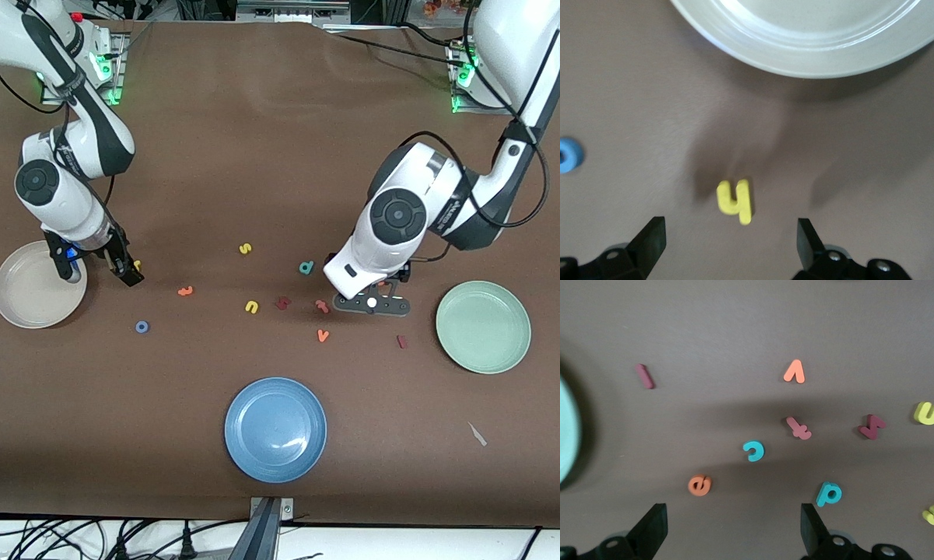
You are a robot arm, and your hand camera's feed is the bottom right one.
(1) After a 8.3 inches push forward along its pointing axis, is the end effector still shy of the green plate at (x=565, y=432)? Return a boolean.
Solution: False
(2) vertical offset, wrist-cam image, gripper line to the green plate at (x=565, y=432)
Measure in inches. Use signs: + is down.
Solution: -1.7
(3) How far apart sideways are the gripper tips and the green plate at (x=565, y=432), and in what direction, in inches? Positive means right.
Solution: -7.6
